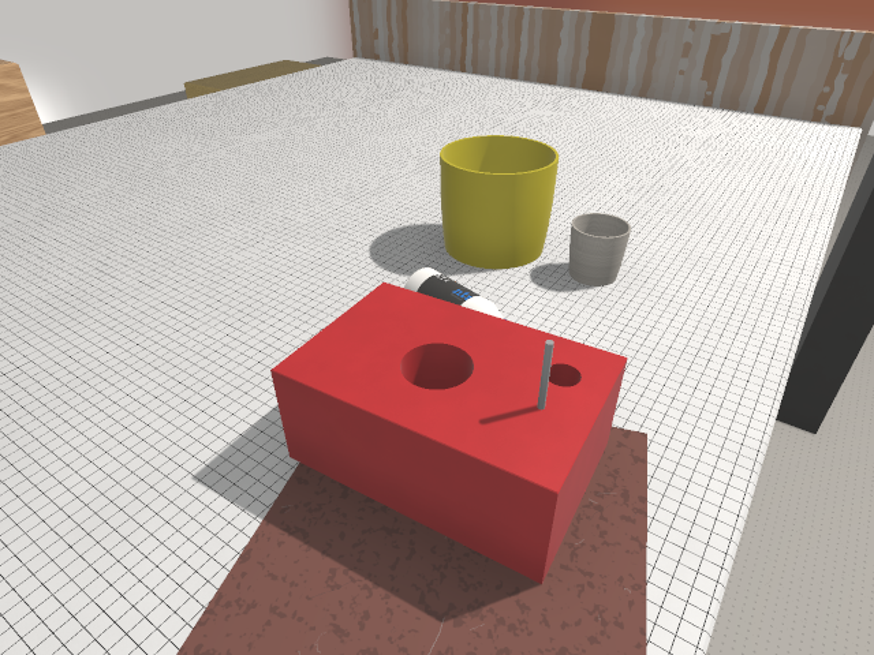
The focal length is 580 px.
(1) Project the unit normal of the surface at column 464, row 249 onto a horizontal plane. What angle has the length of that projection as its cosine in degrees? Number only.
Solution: 6
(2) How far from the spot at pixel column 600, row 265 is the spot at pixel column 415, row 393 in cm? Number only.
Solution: 28.2
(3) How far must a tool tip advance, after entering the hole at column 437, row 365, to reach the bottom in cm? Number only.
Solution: 2.8
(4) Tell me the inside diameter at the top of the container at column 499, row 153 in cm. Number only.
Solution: 10.7
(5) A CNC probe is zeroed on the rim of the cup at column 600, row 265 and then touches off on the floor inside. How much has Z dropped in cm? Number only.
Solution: 4.7
